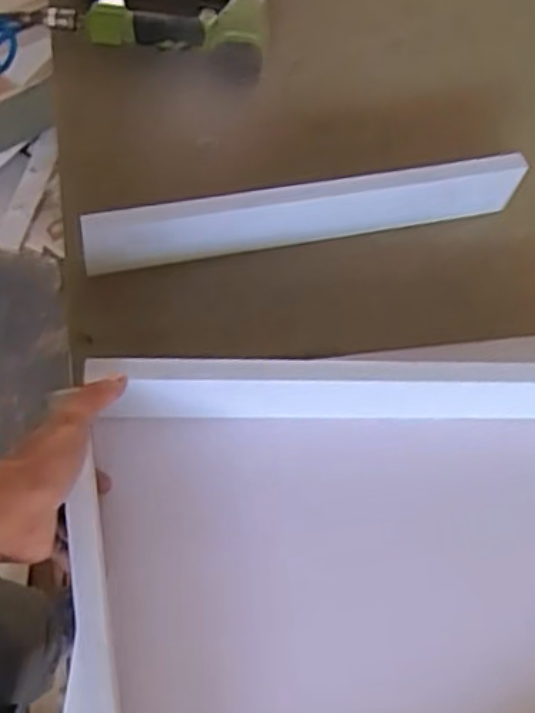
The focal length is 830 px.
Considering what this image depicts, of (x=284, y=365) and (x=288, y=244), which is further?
(x=288, y=244)

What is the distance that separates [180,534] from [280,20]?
57.4 cm

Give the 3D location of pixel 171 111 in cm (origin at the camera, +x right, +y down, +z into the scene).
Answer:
(-10.3, -26.4, 87.3)

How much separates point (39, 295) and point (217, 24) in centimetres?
81.9

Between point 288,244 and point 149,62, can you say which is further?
point 149,62

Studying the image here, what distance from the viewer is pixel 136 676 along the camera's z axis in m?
0.626

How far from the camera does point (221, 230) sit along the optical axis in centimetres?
75.7

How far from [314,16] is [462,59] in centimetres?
17.4

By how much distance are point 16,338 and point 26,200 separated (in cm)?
29.8

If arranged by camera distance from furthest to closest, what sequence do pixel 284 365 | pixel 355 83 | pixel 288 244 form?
pixel 355 83 → pixel 288 244 → pixel 284 365

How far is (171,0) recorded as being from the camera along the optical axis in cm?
88.3

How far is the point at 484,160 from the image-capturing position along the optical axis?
30.69 inches

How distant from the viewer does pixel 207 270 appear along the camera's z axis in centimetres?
78.0

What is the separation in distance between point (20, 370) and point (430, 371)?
1.013m

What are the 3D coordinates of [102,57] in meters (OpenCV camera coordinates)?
(-0.185, -0.333, 0.895)

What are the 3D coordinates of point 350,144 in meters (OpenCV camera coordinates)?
(0.085, -0.219, 0.845)

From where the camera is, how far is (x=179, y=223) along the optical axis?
2.386ft

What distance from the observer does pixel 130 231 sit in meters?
0.721

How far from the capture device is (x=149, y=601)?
2.108 feet

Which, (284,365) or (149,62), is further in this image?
(149,62)

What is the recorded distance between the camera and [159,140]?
2.817ft

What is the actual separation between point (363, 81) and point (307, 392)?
39.6 cm

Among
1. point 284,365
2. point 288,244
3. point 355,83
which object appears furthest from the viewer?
point 355,83
